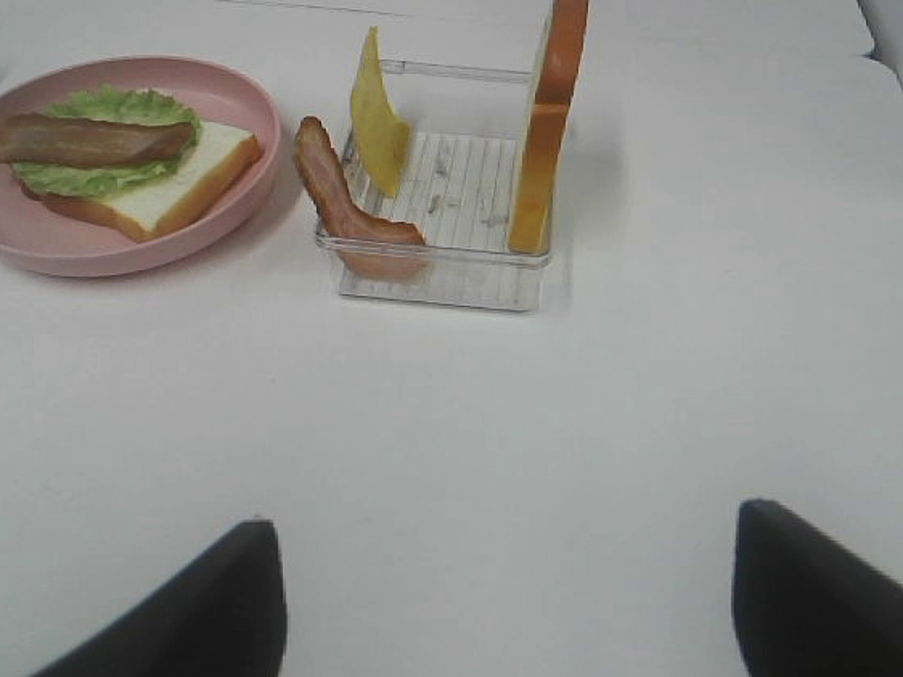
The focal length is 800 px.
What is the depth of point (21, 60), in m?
0.612
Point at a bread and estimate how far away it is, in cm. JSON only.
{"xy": [159, 208], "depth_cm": 48.0}
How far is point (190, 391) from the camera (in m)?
0.423
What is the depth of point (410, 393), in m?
0.428
